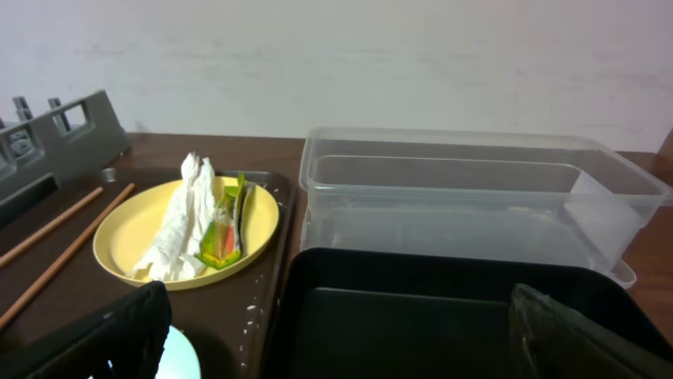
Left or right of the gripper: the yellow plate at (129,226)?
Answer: Left
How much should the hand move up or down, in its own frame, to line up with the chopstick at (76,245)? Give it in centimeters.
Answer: 12.7 cm down
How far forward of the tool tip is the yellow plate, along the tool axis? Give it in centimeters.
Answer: 24.9 cm
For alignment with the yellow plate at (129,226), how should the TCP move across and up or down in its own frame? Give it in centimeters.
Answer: 22.6 cm left / 12.3 cm down
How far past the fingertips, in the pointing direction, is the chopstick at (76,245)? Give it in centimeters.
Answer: 21.7 cm
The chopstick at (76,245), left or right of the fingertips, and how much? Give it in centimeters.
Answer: 26.5 cm left
